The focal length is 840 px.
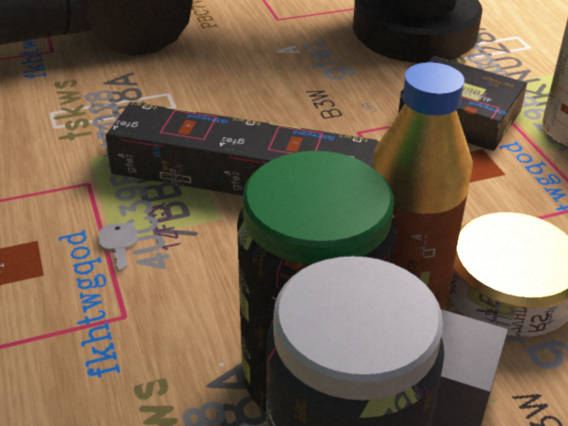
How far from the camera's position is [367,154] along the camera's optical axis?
23.39 inches

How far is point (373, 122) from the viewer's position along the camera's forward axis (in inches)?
27.15

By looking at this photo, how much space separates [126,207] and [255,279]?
0.742ft

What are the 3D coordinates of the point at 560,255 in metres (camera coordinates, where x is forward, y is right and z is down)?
(0.517, 0.172, 0.026)

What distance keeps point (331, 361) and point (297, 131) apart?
316mm

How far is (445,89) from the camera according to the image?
0.41 metres

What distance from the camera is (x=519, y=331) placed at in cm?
50.3

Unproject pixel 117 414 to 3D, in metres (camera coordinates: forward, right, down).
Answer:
(0.468, -0.092, 0.111)

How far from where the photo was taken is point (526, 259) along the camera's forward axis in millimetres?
514

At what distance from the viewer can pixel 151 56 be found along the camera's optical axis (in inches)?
30.17

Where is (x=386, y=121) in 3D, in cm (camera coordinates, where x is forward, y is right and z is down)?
(69.1, 8.5, -7.5)

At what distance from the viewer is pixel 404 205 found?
1.461ft

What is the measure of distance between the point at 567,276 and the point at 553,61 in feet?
1.09

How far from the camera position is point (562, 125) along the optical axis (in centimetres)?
65.4

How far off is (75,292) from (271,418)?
216mm

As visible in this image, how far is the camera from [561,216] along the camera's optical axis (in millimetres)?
600
